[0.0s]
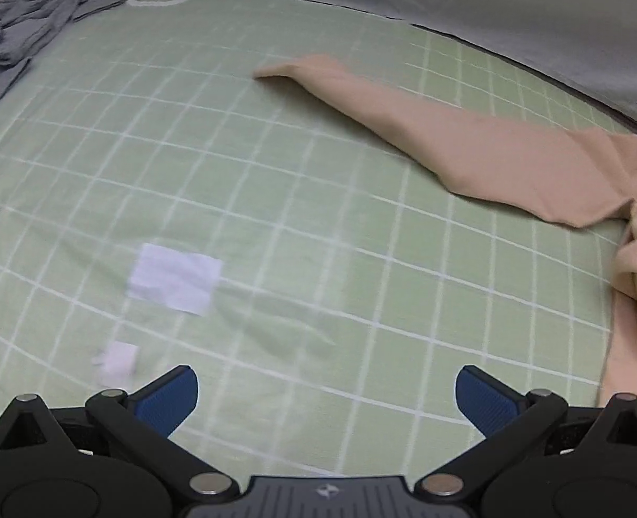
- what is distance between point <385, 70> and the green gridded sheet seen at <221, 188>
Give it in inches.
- about 8.2 inches
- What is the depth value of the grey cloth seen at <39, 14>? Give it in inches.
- about 14.0 inches
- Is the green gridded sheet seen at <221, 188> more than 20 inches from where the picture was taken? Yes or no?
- no
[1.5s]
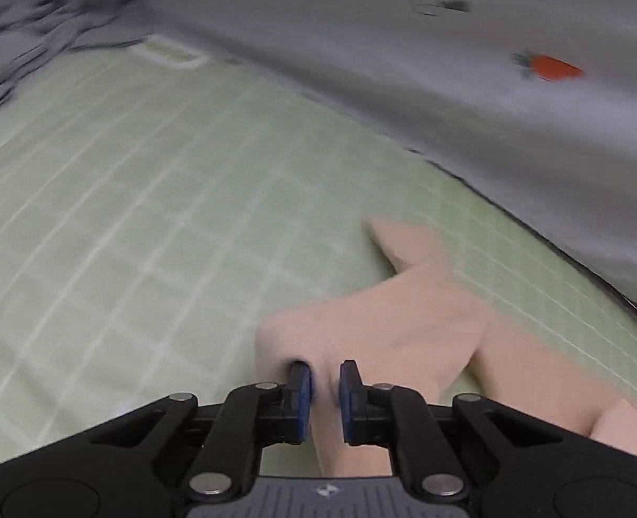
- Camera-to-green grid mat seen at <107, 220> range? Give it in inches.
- about 10.3 inches
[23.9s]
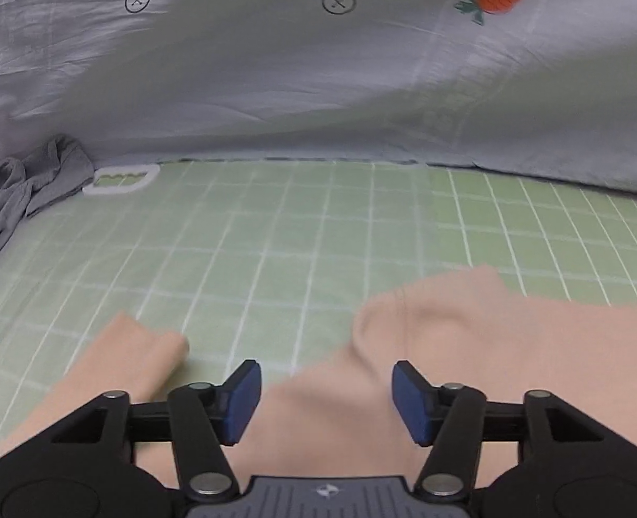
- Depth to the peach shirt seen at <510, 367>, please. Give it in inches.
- about 8.2 inches
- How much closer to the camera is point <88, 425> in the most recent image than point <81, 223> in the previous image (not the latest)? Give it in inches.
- 6.9 inches
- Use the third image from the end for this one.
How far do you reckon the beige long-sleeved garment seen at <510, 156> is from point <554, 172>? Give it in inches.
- about 2.0 inches
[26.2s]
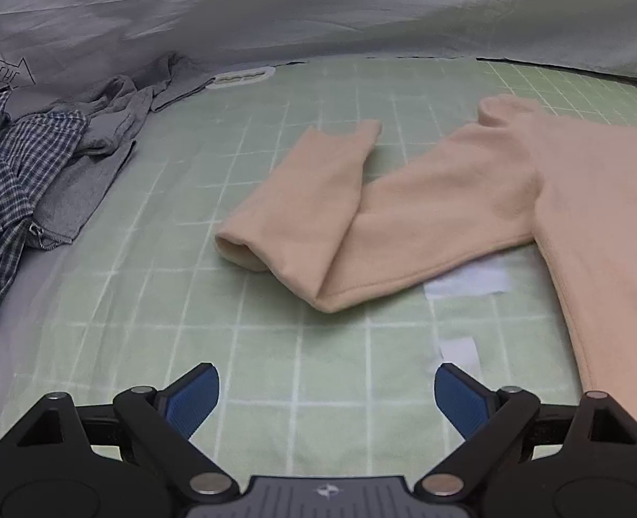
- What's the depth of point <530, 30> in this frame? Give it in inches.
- about 16.9 inches
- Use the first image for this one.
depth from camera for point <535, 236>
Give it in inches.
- about 11.0 inches
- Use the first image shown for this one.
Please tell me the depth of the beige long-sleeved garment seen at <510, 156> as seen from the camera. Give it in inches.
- about 12.5 inches
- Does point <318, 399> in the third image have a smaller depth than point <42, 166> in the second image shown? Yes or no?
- yes
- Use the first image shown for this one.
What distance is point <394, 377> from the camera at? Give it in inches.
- about 8.8 inches
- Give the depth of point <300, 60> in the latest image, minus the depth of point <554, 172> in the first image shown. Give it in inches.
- 7.1 inches
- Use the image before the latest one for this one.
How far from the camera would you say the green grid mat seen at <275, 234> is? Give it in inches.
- about 12.0 inches
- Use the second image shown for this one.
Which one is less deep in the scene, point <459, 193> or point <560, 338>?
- point <560, 338>
